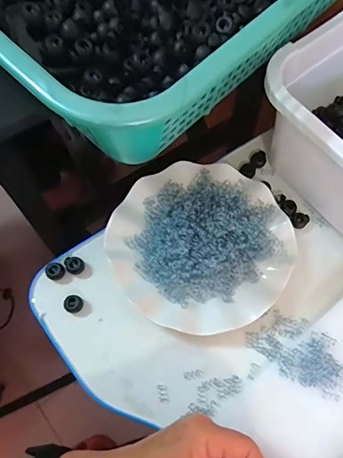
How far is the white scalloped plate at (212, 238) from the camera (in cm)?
41.0
